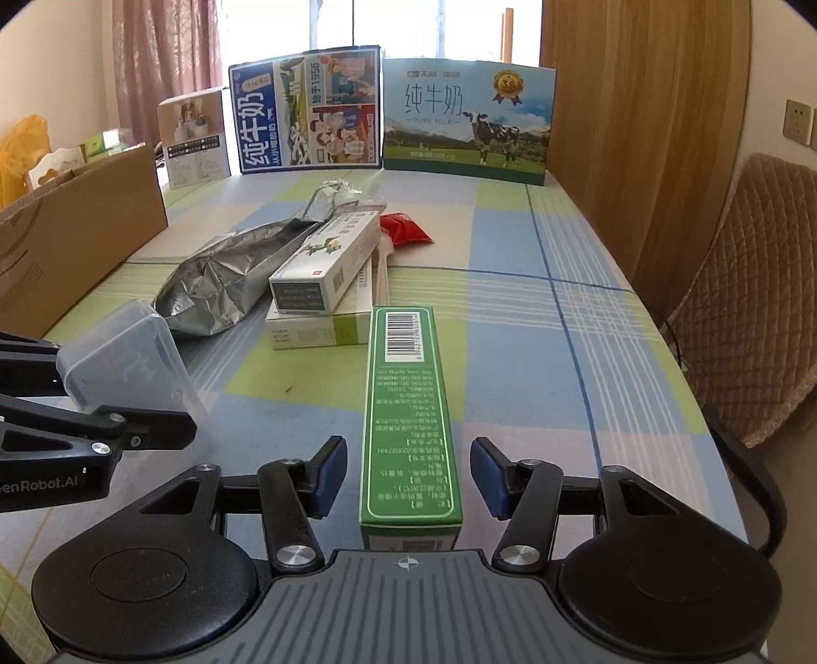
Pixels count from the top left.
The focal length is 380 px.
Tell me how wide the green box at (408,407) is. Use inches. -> 1.0 in
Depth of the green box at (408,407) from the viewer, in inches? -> 4.7 in
